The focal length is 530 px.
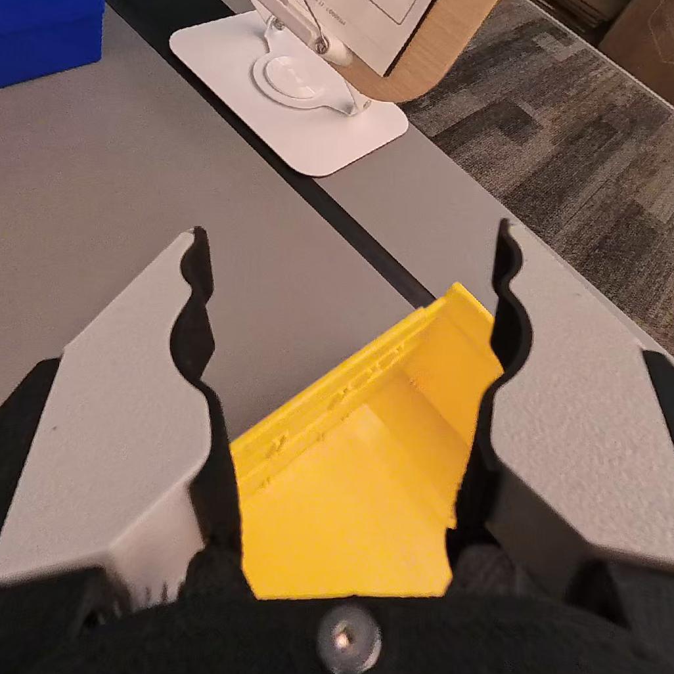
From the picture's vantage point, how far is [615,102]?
2119mm

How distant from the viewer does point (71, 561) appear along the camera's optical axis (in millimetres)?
66

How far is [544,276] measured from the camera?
106 mm

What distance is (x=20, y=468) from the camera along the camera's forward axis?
0.248 ft

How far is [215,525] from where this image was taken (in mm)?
82

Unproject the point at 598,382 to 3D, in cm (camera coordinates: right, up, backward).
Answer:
(4.2, -0.6, -8.3)

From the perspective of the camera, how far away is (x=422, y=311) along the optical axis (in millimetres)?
315

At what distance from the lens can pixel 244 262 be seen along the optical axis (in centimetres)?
41.9

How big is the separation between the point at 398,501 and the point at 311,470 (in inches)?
2.45

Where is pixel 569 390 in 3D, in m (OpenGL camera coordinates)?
(0.037, -0.008, -0.083)

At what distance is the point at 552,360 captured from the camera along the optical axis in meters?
0.088

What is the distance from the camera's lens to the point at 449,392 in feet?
1.266

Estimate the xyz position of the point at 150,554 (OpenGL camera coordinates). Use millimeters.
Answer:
(-22, -26, -70)
